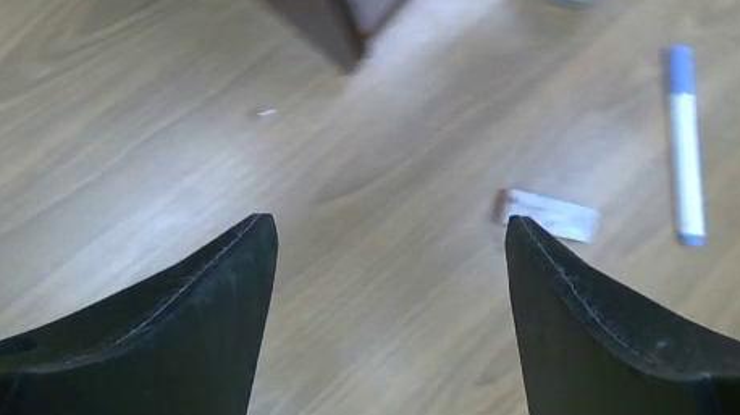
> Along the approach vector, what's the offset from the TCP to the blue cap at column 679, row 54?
about 8.5 inches
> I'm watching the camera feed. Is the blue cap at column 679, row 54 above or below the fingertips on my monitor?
above
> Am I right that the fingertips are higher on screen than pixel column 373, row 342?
yes
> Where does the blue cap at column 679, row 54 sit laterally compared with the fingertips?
right 6.7 inches
